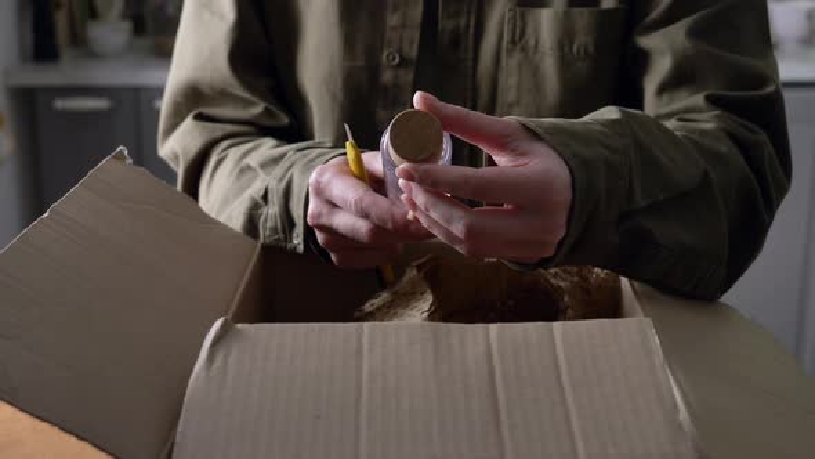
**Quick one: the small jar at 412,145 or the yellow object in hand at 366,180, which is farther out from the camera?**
I think the yellow object in hand.

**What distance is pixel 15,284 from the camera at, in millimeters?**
1076 mm.

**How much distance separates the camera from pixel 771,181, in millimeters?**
It's 1391 mm away.

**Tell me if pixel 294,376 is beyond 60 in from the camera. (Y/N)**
N

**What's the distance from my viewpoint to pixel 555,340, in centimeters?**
I'd say 109.9 cm.

